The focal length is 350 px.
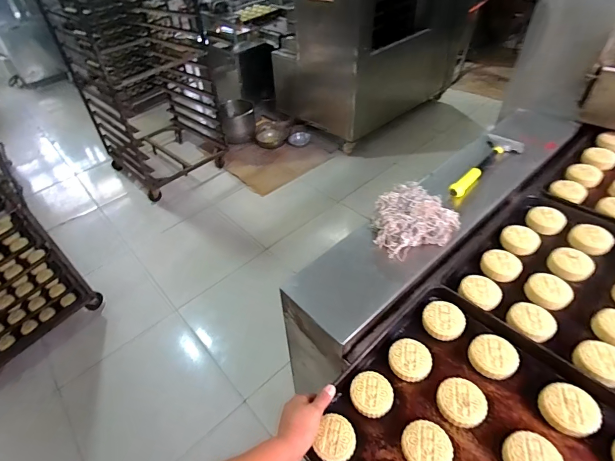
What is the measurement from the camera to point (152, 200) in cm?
238.6

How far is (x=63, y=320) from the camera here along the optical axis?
154.4cm

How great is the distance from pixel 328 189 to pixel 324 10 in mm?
1122

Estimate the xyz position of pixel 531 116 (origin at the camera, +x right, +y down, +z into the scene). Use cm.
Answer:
(67.5, -34.8, 114.9)

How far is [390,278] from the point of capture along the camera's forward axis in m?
0.732

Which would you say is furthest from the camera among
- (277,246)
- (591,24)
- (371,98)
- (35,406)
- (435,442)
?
(371,98)

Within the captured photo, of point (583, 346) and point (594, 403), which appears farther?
point (583, 346)

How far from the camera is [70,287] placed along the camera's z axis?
151.7 cm

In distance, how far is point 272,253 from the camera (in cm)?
205.1

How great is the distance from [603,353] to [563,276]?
0.586ft

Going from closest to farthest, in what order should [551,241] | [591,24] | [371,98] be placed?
[551,241]
[591,24]
[371,98]

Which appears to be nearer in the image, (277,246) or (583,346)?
(583,346)

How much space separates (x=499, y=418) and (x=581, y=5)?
102.8 cm

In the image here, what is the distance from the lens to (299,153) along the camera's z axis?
2698 mm

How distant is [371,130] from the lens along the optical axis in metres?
2.691

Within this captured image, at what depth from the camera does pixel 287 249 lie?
2070mm

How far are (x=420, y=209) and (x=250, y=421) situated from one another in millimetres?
1123

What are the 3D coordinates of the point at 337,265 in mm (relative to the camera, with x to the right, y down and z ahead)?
(61, 75, 769)

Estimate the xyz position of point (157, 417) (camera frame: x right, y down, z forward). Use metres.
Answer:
(-0.631, 0.781, 1.404)

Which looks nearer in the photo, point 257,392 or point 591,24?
point 591,24

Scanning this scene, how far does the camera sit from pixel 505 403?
23.18 inches

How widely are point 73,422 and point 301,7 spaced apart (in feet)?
8.439

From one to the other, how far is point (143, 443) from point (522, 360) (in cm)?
137.7
